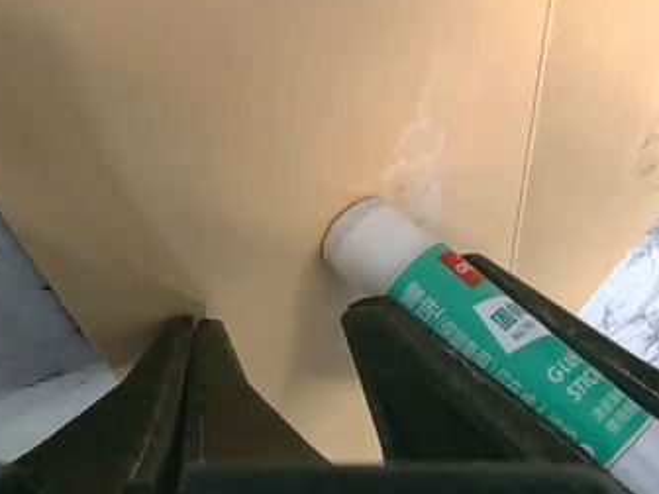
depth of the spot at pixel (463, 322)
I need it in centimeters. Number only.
14.5
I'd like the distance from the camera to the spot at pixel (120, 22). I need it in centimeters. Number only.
9.8
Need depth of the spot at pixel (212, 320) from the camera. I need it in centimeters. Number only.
14.1
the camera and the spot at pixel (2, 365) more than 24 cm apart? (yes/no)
No
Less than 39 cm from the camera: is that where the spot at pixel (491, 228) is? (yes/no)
Yes
